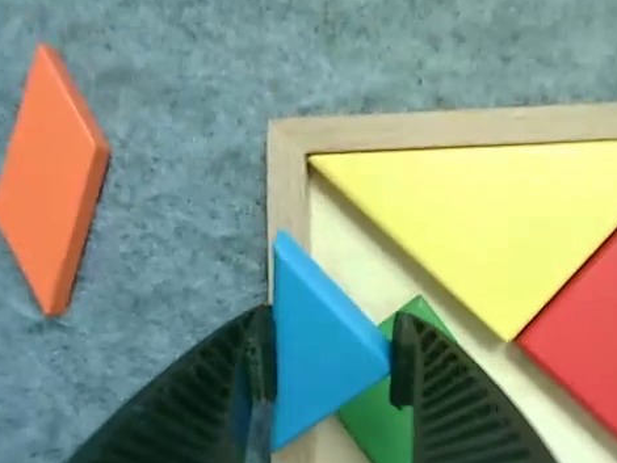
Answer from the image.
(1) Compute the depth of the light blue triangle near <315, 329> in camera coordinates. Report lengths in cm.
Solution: It's about 12.3 cm away.
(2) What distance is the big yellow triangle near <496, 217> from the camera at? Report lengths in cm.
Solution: The depth is 14.5 cm.
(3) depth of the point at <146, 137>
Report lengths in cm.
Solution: The point at <146, 137> sits about 17.1 cm away.
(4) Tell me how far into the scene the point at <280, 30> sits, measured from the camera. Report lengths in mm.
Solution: The depth is 167 mm.
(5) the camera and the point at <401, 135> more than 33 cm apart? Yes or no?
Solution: no
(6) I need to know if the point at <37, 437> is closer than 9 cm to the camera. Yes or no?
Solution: no
